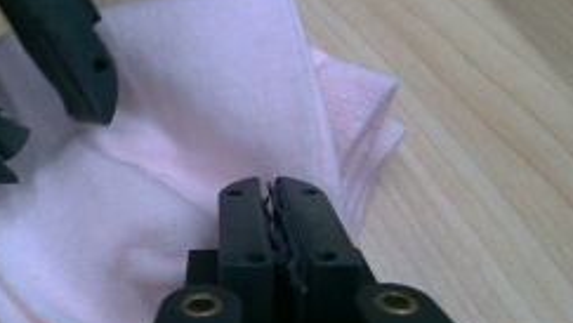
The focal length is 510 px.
Next: the spot at pixel (496, 255) or the cloth near (220, 81), which is closer to the camera?
Answer: the cloth near (220, 81)
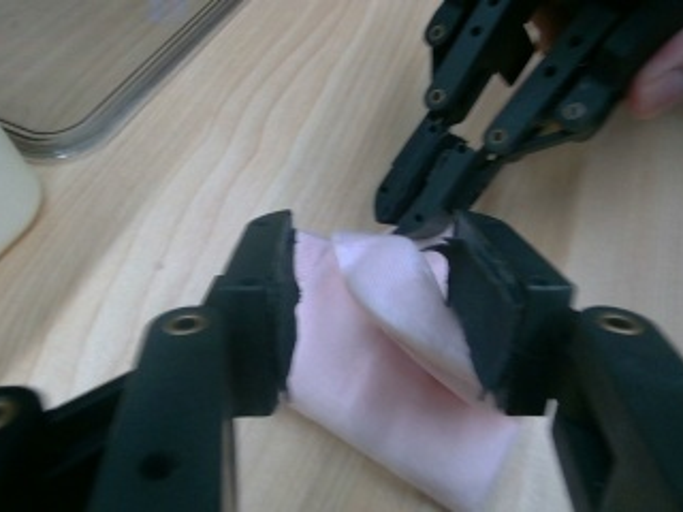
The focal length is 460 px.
Next: the spot at pixel (485, 464) or the spot at pixel (342, 62), which is closer to the camera?
Answer: the spot at pixel (485, 464)
